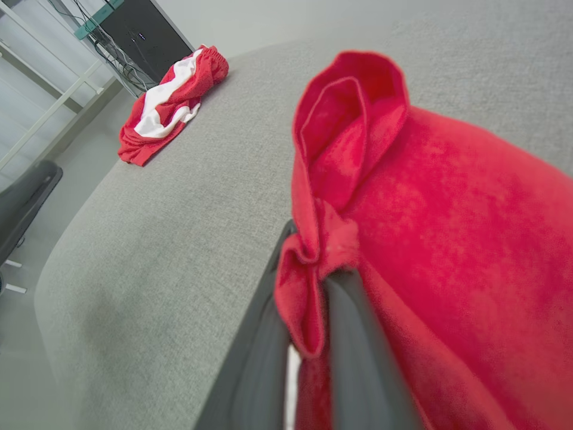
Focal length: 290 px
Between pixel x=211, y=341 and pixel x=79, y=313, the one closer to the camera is pixel x=211, y=341.
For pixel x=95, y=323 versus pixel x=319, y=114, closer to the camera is pixel x=319, y=114.
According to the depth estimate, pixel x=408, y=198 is eleven centimetres from the camera.
